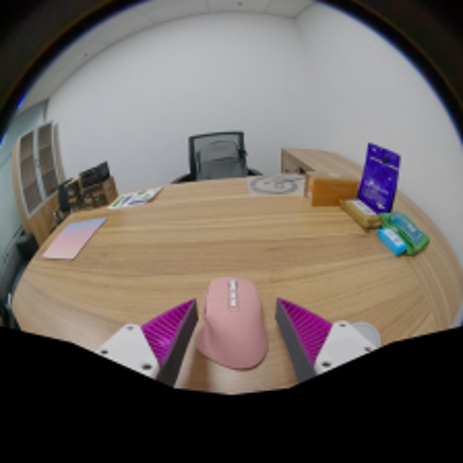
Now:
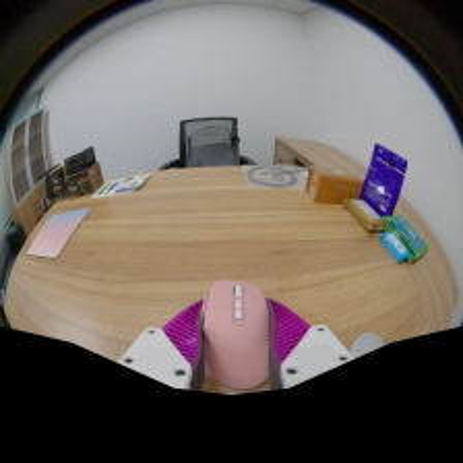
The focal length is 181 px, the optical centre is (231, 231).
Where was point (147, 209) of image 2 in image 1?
[158, 217]
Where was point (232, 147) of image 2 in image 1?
[240, 161]
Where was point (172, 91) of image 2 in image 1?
[179, 108]
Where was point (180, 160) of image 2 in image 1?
[191, 174]
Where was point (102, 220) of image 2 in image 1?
[117, 227]
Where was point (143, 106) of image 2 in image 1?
[152, 123]
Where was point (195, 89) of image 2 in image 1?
[201, 105]
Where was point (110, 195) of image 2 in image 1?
[124, 206]
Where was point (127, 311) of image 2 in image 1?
[135, 299]
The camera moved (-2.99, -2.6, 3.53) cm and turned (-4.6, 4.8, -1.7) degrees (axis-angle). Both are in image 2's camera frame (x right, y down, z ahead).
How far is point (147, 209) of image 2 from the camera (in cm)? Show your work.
Same point in image 1: (158, 217)
Lens distortion: too large to triangulate
Depth by eye ~ 39.1 cm
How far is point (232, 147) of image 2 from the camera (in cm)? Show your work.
Same point in image 1: (240, 161)
Lens distortion: too large to triangulate
Depth by eye ~ 108.5 cm
